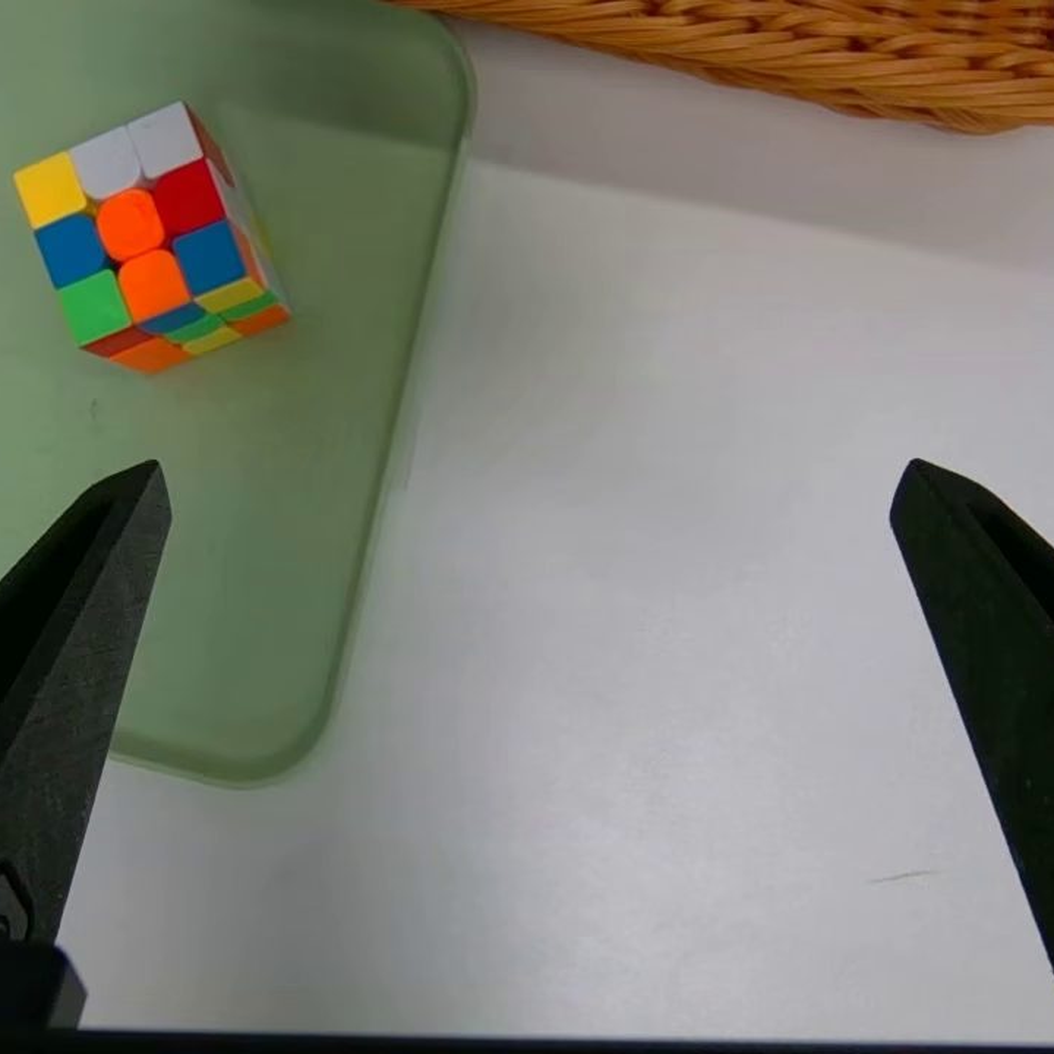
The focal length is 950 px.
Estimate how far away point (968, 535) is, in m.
0.098
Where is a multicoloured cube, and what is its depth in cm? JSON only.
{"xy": [148, 236], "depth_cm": 27.1}
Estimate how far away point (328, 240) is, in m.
0.326
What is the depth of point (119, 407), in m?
0.330
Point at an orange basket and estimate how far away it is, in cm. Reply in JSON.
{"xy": [1013, 68], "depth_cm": 22.9}
